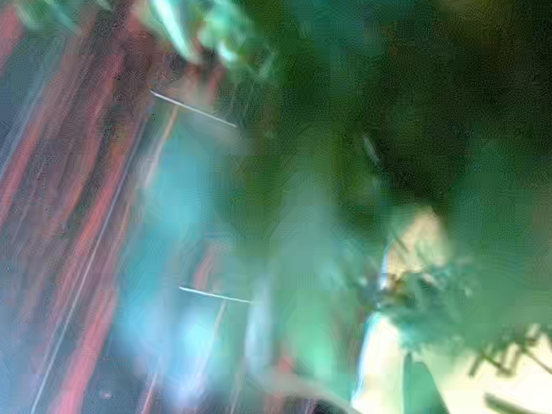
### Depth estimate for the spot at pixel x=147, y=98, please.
0.549 meters.

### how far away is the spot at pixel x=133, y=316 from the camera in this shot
0.549 meters.

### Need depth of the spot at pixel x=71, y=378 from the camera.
0.536 meters.

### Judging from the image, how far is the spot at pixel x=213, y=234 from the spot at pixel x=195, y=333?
0.132 meters.

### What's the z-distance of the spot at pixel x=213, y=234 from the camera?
0.567 meters.

